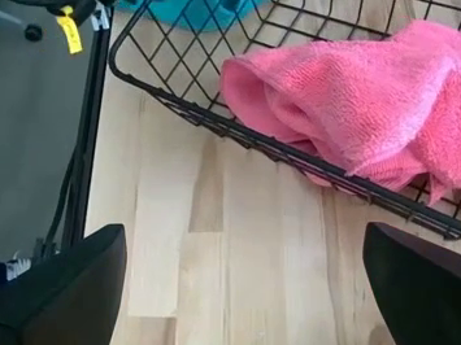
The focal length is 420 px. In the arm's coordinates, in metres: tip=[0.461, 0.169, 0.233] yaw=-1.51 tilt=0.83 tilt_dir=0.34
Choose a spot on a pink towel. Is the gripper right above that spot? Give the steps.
Pink towel: pixel (373, 99)
Where the gripper would land: (312, 320)
Offset right in the image ≈ 0.055 m
Offset up in the image ≈ 0.115 m
Image right, in the arm's axes = (cos(yaw), sin(yaw)) = (cos(-1.51), sin(-1.51)) = (0.061, -0.998)
Image up, in the arm's axes = (-sin(yaw), cos(yaw)) = (0.998, 0.061)
Move = offset right × image right + offset up × image up = 0.055 × (0.061, -0.998) + 0.115 × (0.998, 0.061) = (0.118, -0.048) m
Goal = tip + move = (0.461, 0.169) + (0.118, -0.048) = (0.579, 0.121) m
Length of the move = √(0.118² + (-0.048)²) = 0.127 m
Lined up (within 0.02 m)? 0.127 ≥ 0.02, so no
